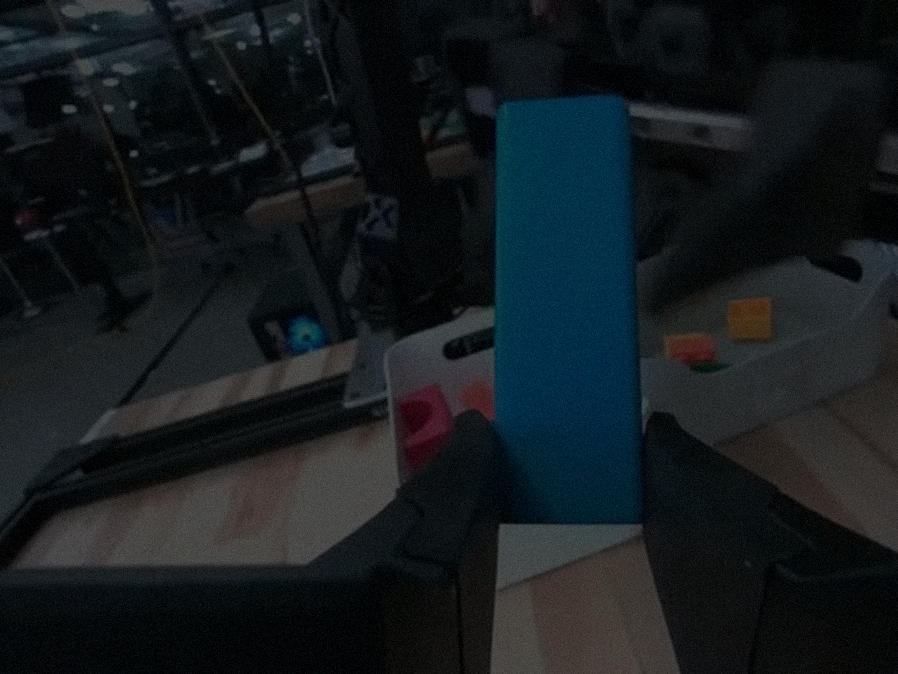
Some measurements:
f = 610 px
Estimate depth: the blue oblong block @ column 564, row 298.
10.5 centimeters

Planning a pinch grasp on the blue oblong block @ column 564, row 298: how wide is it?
2.4 centimeters

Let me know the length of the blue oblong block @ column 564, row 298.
7.7 centimeters

